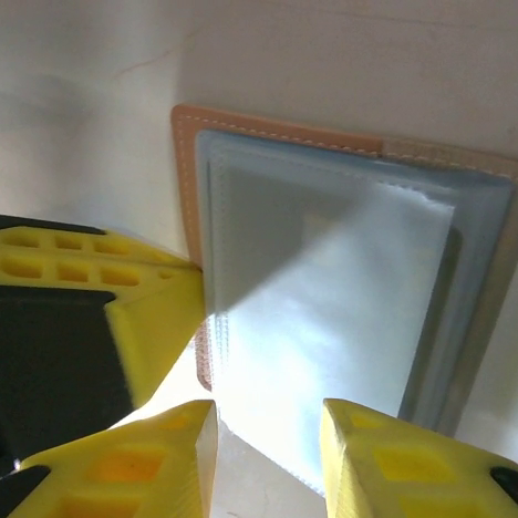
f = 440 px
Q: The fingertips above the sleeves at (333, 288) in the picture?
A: no
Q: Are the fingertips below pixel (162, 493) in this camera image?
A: no
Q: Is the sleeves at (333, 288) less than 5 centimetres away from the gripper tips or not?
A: yes
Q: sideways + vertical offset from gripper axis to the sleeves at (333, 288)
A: 1.4 centimetres to the right, then 2.6 centimetres up
